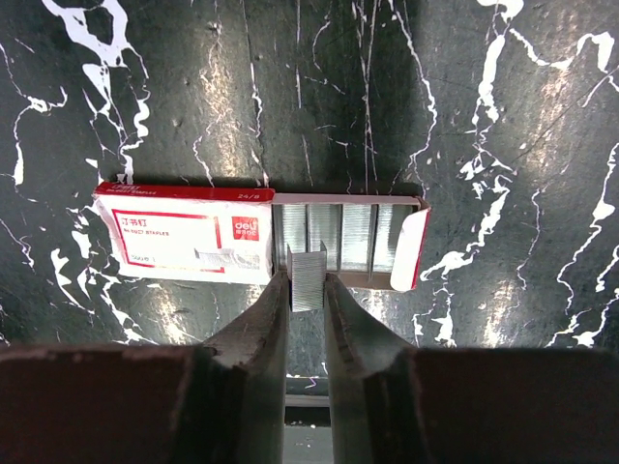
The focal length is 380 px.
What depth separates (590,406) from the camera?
3.1 centimetres

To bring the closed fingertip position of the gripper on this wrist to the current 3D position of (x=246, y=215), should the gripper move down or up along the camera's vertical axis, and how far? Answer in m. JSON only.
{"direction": "up", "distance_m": 0.027}

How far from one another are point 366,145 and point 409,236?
0.037m

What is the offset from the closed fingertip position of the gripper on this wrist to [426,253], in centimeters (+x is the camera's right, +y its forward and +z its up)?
(4.8, 0.8, 1.2)

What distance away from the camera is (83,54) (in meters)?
0.125

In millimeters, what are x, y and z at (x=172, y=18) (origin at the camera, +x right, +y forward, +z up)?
(-44, 117, 68)

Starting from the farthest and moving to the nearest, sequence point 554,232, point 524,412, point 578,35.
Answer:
point 554,232, point 578,35, point 524,412

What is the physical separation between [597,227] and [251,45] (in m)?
0.143

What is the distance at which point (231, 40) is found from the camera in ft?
0.392

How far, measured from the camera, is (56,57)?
0.126m

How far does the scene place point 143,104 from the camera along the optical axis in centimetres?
13.3

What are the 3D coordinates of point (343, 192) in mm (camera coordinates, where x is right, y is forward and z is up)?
(12, 145, 17)

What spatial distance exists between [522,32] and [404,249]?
0.078 metres

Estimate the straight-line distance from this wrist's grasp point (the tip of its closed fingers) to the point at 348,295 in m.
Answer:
0.033

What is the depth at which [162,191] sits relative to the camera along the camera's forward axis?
143mm

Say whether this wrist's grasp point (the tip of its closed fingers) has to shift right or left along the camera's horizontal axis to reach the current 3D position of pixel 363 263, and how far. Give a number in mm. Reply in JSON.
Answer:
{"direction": "right", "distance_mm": 22}

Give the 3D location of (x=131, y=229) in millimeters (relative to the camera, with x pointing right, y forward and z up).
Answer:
(-72, 148, 3)

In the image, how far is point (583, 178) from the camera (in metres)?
0.134

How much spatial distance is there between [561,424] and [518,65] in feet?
0.390

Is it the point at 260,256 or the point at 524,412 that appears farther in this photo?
the point at 260,256

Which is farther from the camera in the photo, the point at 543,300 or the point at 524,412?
the point at 543,300

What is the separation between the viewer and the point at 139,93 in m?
0.131

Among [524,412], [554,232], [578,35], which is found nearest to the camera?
[524,412]

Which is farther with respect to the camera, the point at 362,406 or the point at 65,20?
the point at 65,20

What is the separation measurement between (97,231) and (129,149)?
4.5cm

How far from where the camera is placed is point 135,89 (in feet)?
0.427

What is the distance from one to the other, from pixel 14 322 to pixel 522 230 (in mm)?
253
